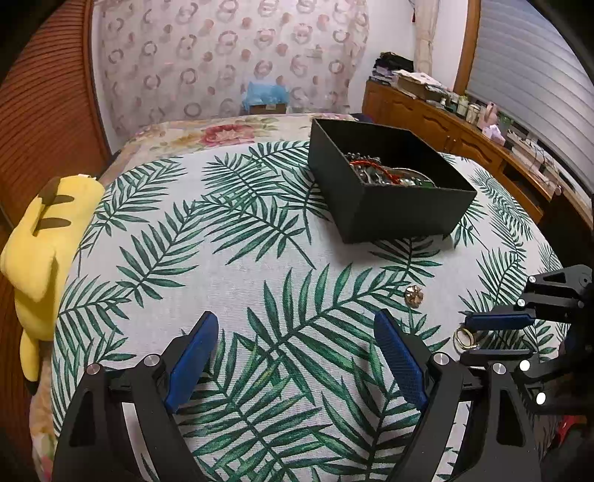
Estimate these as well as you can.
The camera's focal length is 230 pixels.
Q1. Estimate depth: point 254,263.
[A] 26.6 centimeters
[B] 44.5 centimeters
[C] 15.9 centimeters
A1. C

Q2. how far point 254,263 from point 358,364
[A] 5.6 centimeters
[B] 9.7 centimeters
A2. B

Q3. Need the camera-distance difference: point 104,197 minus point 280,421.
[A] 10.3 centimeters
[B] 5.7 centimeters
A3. A

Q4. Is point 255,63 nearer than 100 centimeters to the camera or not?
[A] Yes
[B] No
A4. B

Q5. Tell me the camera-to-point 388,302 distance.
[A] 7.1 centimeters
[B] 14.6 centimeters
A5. B

